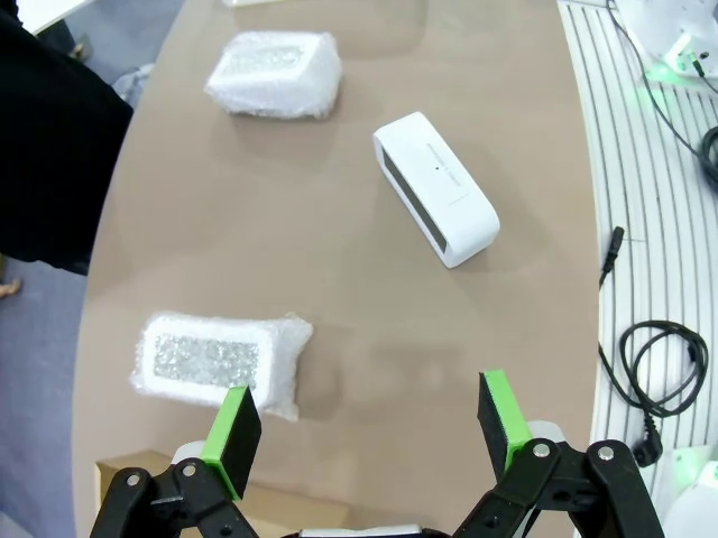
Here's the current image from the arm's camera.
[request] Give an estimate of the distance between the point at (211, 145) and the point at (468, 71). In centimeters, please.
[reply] 31.9 centimetres
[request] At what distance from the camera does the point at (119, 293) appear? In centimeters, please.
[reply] 43.7 centimetres
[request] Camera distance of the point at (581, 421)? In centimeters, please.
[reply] 32.8 centimetres
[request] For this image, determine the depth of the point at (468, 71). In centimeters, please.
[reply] 42.4 centimetres
